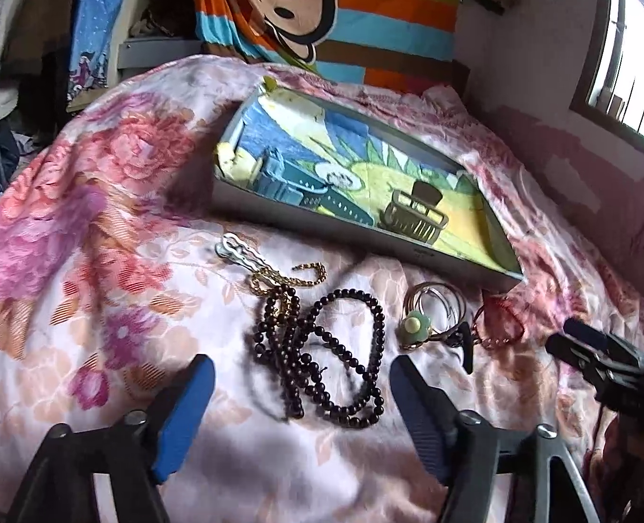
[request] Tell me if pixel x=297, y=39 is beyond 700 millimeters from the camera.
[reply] yes
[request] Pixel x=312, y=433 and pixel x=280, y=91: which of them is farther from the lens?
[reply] pixel x=280, y=91
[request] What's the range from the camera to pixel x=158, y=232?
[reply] roughly 172 millimeters
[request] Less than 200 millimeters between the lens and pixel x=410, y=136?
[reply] no
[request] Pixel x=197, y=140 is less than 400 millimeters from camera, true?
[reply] yes
